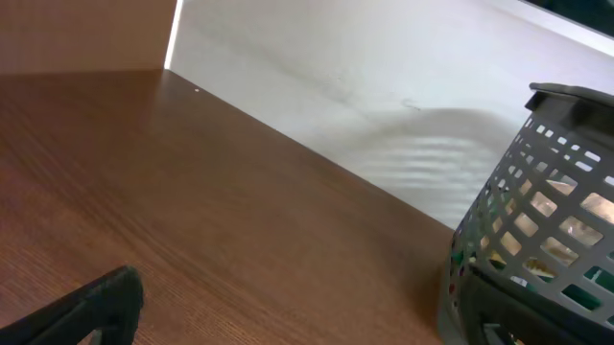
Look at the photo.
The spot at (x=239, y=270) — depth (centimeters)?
32.1 centimeters.
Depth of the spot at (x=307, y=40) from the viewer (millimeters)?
593 millimeters.
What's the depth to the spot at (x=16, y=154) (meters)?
0.327 meters.
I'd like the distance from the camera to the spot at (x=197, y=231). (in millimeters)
342 millimeters.
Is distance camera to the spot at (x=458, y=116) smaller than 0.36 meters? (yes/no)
No.
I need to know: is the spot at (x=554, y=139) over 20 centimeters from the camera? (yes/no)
Yes.
